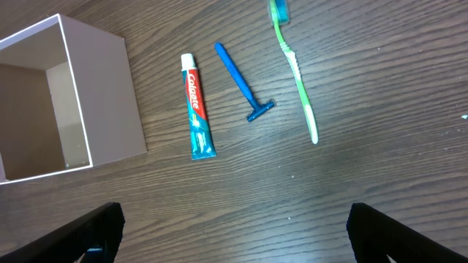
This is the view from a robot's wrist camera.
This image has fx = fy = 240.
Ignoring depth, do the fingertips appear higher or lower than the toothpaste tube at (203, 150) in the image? In the image, the fingertips appear lower than the toothpaste tube at (203, 150).
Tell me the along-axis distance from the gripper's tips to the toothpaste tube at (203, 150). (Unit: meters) Roughly 0.218 meters.
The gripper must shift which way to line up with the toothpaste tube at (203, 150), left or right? For the toothpaste tube at (203, 150), it's left.
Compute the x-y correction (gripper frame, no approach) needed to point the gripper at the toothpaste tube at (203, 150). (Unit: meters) Go 0.041 meters left and 0.093 meters down.
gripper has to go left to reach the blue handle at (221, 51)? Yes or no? Yes.
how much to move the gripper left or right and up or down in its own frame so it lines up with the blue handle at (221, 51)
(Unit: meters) Move the gripper 0.015 meters left and 0.036 meters up.
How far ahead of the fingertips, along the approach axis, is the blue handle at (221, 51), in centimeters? Roughly 25.8 centimeters.
